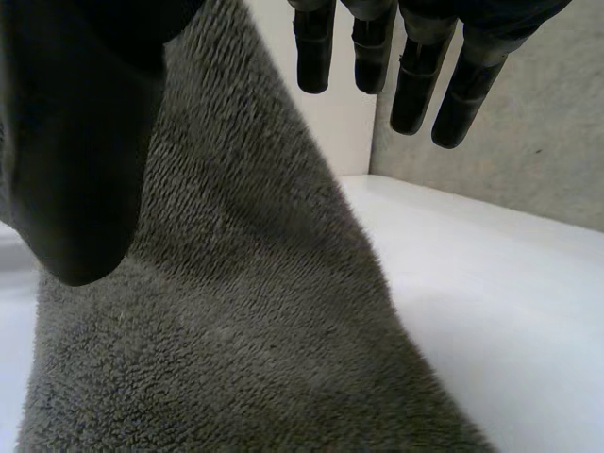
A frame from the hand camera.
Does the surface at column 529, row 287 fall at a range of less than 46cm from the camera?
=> Yes
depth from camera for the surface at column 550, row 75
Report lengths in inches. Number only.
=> 21.7
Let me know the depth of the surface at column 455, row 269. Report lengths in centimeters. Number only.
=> 35.7
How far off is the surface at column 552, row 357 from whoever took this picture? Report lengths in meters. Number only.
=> 0.232
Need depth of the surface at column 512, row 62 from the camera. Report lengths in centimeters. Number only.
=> 59.2
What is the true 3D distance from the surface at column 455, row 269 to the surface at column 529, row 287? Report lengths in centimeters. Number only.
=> 6.3
